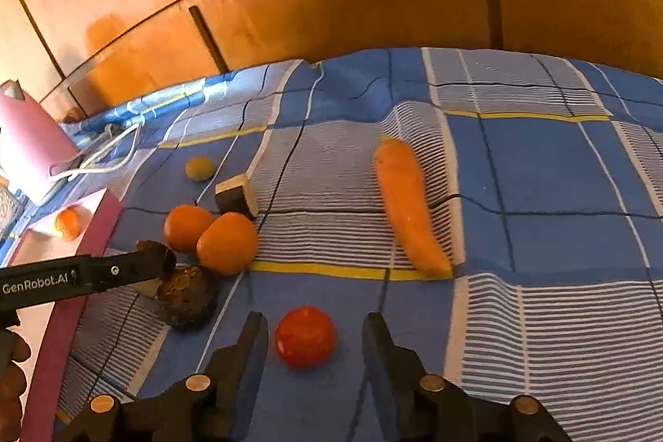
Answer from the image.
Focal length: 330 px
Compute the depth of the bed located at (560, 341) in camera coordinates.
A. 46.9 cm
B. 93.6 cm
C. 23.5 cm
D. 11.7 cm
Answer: D
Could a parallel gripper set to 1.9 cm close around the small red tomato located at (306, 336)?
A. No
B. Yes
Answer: A
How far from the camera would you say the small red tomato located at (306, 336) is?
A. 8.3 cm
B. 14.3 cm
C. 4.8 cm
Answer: B
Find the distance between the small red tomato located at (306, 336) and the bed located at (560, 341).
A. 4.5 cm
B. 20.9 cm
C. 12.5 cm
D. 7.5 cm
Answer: C
